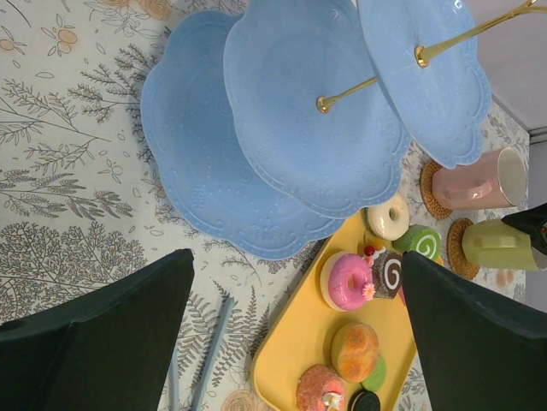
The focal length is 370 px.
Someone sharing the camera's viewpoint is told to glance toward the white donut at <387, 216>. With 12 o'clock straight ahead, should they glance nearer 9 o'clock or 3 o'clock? 3 o'clock
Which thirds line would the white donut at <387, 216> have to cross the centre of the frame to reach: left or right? left
